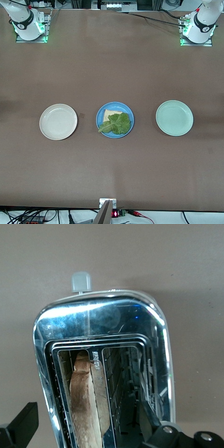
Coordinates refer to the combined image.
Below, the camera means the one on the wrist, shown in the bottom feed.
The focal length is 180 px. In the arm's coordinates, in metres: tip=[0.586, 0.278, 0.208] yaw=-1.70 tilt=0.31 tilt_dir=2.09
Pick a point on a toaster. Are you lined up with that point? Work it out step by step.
Toaster: pixel (104, 317)
Spot straight below the gripper: (90, 403)
Offset right in the picture ≈ 0.006 m
Offset up in the picture ≈ 0.075 m
Picture right, in the arm's axes = (cos(yaw), sin(yaw)) = (cos(-1.70), sin(-1.70)) = (-0.129, -0.992)
Picture up, in the arm's axes = (-sin(yaw), cos(yaw)) = (0.992, -0.129)
Move = offset right × picture right + offset up × picture up = 0.006 × (-0.129, -0.992) + 0.075 × (0.992, -0.129) = (0.074, -0.016) m
New position = tip + move = (0.586, 0.278) + (0.074, -0.016) = (0.660, 0.262) m
Distance to move = √(0.074² + (-0.016)²) = 0.076 m
Lined up (within 0.02 m)? 0.076 ≥ 0.02, so no
